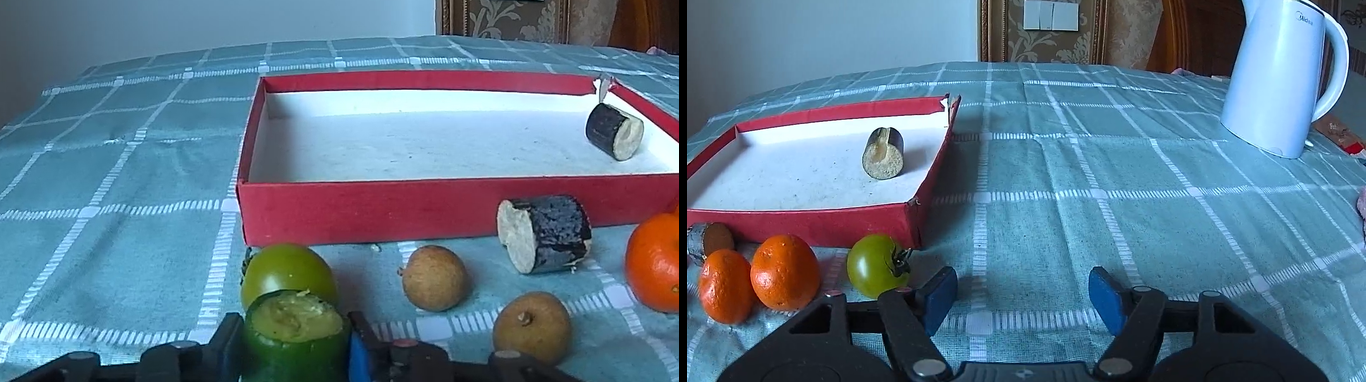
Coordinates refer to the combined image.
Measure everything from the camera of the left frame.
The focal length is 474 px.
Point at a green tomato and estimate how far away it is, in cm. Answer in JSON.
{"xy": [288, 275], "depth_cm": 16.1}
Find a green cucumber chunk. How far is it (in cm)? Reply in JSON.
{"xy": [295, 365], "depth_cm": 12.5}
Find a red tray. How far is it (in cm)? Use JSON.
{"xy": [374, 214], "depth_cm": 20.9}
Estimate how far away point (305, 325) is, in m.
0.130
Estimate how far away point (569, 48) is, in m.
0.640
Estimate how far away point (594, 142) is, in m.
0.298
